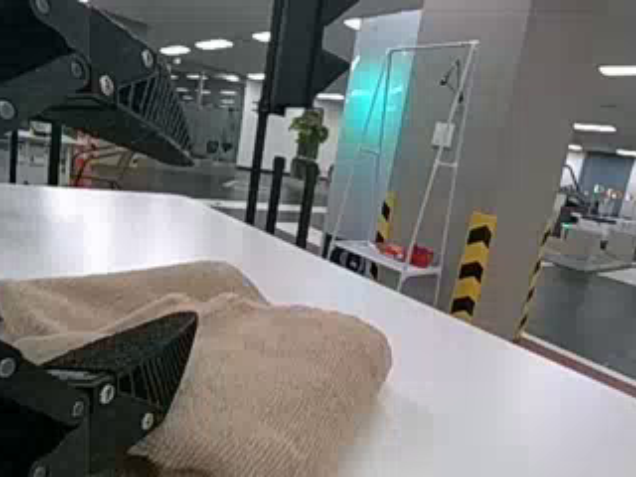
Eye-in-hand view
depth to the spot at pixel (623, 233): 687 cm
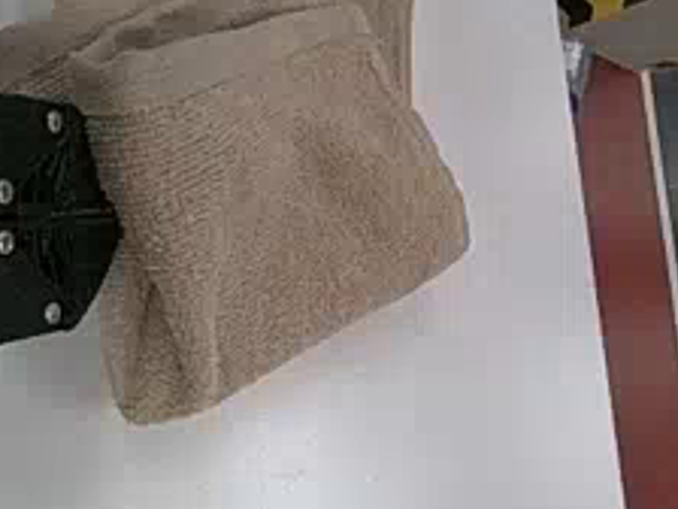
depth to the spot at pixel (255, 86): 23 cm
